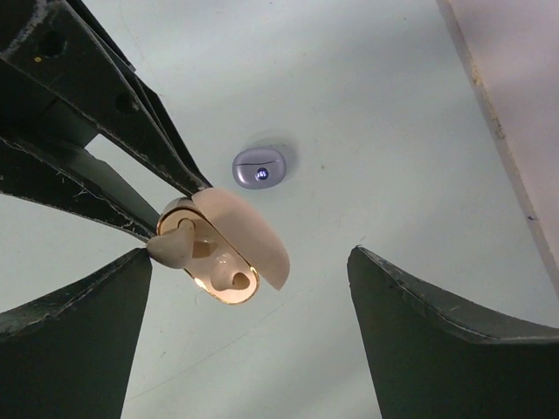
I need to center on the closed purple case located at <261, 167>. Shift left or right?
I'd say right.

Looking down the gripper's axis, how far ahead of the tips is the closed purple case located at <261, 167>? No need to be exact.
Around 0.23 meters forward.

